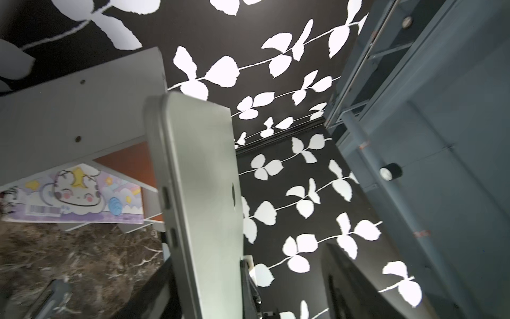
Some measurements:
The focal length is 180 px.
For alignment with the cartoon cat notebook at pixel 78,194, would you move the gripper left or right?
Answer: Left
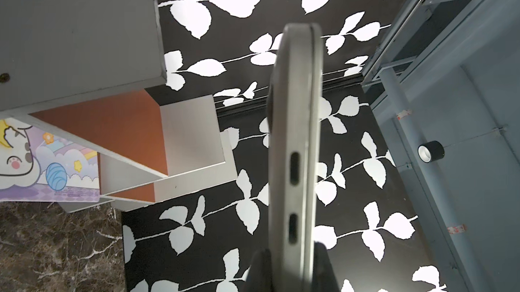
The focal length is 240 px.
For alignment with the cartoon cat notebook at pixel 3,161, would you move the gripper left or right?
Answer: Left
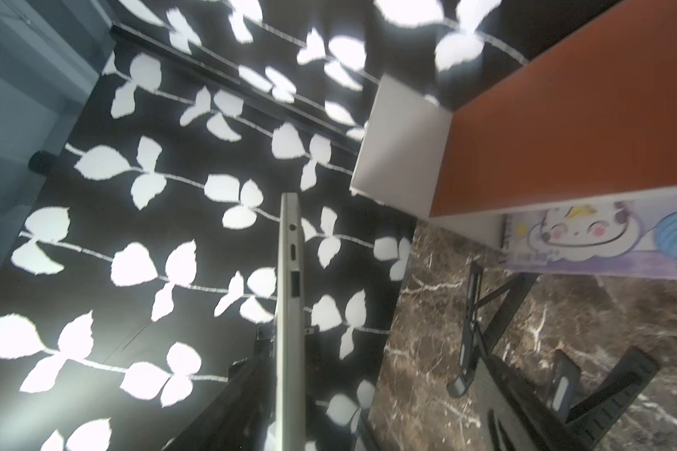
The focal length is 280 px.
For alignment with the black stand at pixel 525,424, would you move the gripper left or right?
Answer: Right
